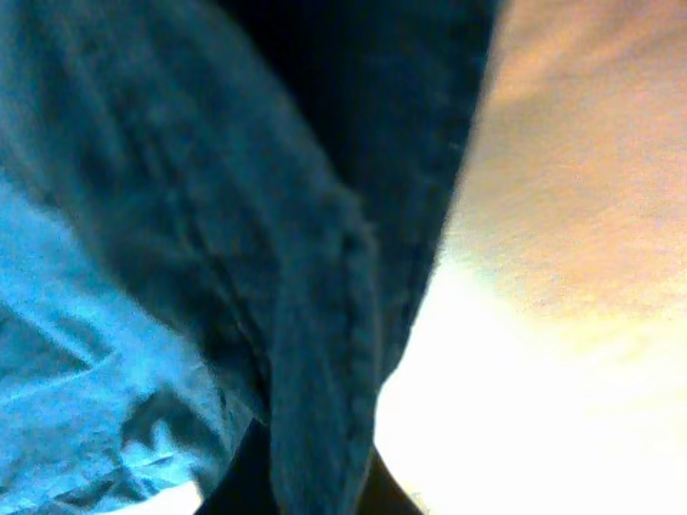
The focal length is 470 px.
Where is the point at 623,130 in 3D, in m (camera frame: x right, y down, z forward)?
(0.136, -0.062, 0.237)

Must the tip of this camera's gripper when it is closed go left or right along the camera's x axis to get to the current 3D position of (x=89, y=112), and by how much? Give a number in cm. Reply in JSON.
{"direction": "left", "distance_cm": 11.3}

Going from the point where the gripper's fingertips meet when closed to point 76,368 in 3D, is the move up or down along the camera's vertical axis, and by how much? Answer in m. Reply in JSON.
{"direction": "down", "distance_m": 0.031}

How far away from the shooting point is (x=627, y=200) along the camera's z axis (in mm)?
253

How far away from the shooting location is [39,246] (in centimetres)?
23.2

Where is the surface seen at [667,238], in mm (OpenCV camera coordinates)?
(174, -10, 264)

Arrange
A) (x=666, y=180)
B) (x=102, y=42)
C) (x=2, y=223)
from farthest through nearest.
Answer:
(x=666, y=180), (x=2, y=223), (x=102, y=42)

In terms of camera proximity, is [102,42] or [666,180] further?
[666,180]

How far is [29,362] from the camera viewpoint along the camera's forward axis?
25.7cm

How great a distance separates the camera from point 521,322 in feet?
0.914

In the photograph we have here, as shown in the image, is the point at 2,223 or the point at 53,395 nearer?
the point at 2,223

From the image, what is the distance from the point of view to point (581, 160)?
0.241m

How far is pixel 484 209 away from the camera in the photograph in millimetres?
247

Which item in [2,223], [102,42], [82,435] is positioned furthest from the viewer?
[82,435]

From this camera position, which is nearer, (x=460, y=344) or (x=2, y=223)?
(x=2, y=223)

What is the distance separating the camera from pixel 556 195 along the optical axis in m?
0.247

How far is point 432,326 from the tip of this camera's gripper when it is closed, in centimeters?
18.9

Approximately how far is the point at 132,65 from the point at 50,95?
42mm

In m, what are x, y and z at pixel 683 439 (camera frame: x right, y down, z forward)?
(0.228, 0.123, 0.331)

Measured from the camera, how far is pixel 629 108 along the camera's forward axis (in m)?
0.232

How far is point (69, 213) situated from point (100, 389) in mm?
112

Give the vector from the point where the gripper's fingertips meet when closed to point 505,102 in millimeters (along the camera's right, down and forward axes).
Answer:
(84, -108, 130)

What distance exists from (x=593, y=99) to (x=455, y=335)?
0.461 feet

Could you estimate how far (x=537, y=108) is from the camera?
227 millimetres

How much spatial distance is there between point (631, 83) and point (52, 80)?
27.2cm

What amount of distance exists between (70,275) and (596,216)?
0.282 metres

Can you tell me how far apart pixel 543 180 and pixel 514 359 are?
111 millimetres
